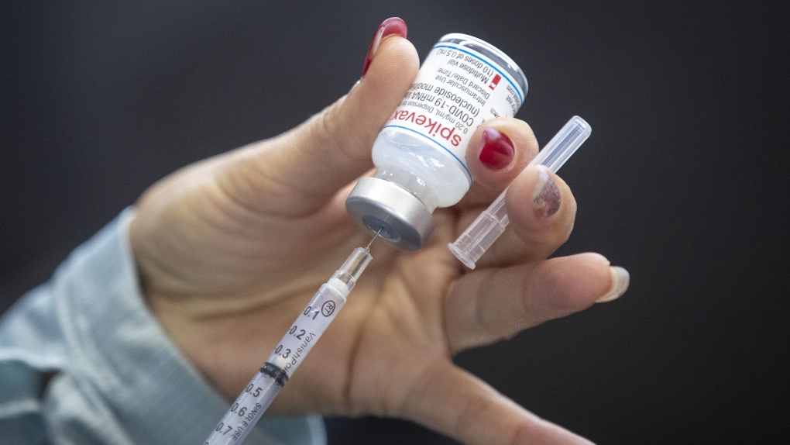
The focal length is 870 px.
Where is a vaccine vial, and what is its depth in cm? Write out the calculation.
Location: (434, 139)
Edges: (378, 232), (489, 44)
Span in pixels = √((489 - 378)² + (232 - 44)²) = 218 px
Physical span ≈ 5.0 cm
Distance = focal length · physical span / span in pixels = 870 · 5.0 / 218 = 20.0 cm
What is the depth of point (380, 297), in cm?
25.3
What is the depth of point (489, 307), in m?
0.216
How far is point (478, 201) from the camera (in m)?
0.236
